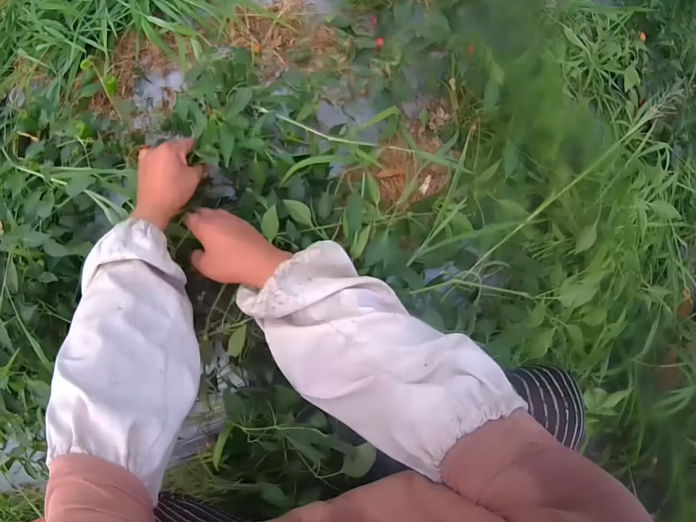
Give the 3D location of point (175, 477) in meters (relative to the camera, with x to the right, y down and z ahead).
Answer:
(-0.284, 0.397, 0.515)

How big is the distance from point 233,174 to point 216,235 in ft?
0.507

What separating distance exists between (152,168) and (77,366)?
0.250 metres

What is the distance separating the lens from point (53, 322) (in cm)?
42.1

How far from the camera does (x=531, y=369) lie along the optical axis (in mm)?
332

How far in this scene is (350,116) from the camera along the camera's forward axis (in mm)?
597

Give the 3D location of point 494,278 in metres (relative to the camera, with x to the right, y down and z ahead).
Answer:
(0.267, 0.033, 0.622)

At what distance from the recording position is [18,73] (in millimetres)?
444

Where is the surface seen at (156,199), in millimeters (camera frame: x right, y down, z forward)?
(-221, -72, 379)

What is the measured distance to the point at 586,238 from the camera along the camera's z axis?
1.666 ft

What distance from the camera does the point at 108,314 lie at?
27.6 cm

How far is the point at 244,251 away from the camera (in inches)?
15.03

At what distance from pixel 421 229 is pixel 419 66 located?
34.8 centimetres

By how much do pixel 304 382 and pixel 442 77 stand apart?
569mm

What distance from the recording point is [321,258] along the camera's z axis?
1.216 feet

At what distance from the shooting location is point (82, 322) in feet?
0.865

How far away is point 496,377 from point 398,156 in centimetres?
44.8
